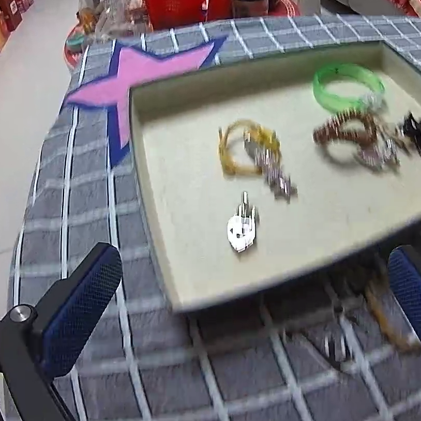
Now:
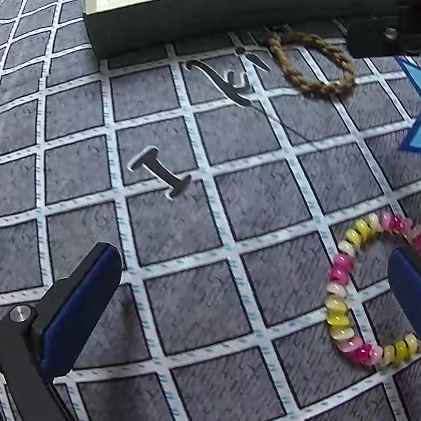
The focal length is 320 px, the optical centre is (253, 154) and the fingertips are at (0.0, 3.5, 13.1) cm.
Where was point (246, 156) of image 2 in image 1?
out of view
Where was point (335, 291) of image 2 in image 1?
out of view
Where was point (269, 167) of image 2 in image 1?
out of view
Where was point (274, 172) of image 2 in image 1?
out of view
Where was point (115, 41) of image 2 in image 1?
[204, 310]
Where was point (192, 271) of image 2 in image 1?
out of view
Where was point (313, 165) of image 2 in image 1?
out of view
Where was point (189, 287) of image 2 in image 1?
out of view
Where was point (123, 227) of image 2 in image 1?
out of view
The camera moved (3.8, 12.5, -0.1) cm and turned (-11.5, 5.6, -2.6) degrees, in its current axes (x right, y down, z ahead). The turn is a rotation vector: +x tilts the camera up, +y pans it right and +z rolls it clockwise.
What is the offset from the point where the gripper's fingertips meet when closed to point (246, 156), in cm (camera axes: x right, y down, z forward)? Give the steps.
Match in image 1: out of view, so can't triangulate
Estimated depth ≈ 15.6 cm
Right of the camera = (x - centre x) * depth / focal length = (246 - 253) * 15.6 / 320 = -0.3 cm
Down from the camera = (y - centre y) * depth / focal length = (156 - 154) * 15.6 / 320 = 0.1 cm
Offset = (right, down, depth) - fingertips = (-0.3, 0.1, 15.6) - (0.0, 3.5, 13.1) = (-0.3, -3.4, 2.5) cm
Is that point where the fingertips would close? no
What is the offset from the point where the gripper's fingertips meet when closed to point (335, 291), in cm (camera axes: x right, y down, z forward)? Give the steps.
Match in image 1: out of view, so can't triangulate
Estimated depth ≈ 12.0 cm
Right of the camera ≈ 3.4 cm
Down from the camera ≈ 5.6 cm
Offset = (right, down, depth) - fingertips = (3.4, 5.6, 12.0) - (0.0, 3.5, 13.1) = (3.4, 2.1, -1.1) cm
Is that point where the fingertips would close? maybe
